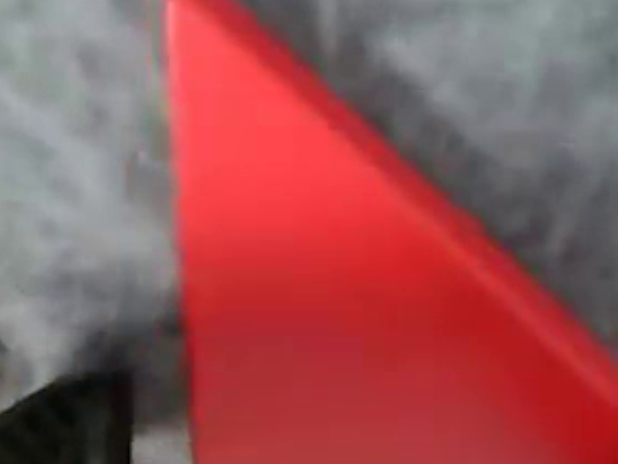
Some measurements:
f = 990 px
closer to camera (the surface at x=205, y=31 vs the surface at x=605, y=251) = the surface at x=205, y=31
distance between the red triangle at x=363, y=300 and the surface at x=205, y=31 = 3.1 cm
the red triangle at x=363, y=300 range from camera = 9.9 cm
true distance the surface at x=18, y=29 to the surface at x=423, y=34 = 3.9 cm
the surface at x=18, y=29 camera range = 9.4 cm
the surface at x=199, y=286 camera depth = 9.9 cm
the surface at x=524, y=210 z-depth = 10.4 cm
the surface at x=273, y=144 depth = 9.0 cm
